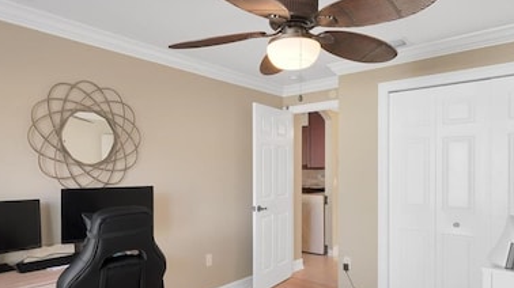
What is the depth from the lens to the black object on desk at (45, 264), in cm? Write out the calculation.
Edges: (16, 268), (73, 259)
Real size across the view ≈ 35.8 cm
Apparent size = √((73 - 16)² + (268 - 259)²) = 58 px
Focal length ≈ 350 px
Distance = focal length · real size / apparent size = 350 · 35.8 / 58 = 216.0 cm
